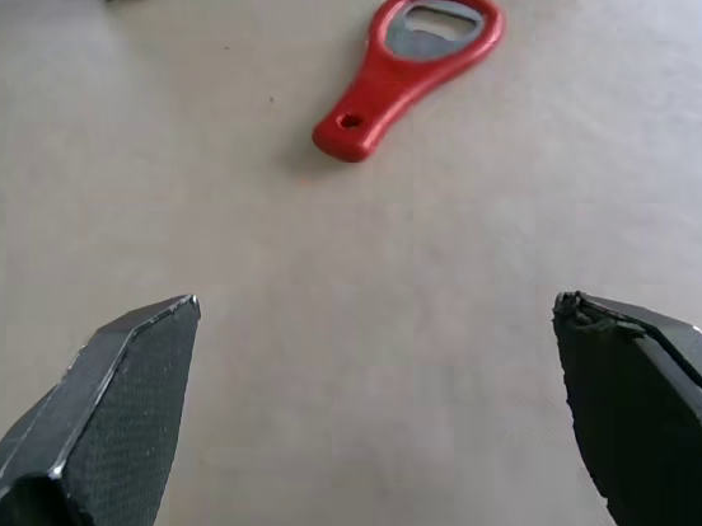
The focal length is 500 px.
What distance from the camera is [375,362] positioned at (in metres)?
0.124

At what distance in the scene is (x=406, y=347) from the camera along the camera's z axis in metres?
0.125

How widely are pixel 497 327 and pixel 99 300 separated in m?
0.109

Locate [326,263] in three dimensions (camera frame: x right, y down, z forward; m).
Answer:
(-0.007, 0.000, 0.140)

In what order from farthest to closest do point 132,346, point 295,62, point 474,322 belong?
point 295,62 > point 474,322 > point 132,346

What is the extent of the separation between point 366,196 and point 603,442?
0.092 metres

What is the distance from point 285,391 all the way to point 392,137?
8.8 centimetres

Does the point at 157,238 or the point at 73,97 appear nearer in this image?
the point at 157,238

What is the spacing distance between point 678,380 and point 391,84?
0.424 feet

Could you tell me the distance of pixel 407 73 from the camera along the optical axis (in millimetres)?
170

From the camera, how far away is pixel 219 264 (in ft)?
0.466

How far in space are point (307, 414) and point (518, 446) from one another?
47 millimetres

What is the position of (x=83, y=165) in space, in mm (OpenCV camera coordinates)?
(-93, -34, 169)

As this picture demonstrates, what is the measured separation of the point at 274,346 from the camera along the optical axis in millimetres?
126

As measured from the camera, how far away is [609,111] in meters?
0.160

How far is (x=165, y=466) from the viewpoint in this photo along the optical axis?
8.2 cm

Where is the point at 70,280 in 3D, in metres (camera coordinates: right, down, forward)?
(-0.083, 0.005, 0.144)

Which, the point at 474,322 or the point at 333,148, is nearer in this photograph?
the point at 474,322

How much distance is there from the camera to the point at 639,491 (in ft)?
0.241

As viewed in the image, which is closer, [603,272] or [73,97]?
[603,272]

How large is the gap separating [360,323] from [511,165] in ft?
0.223

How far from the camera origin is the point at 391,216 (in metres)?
0.147

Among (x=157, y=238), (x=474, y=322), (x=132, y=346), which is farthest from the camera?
(x=157, y=238)
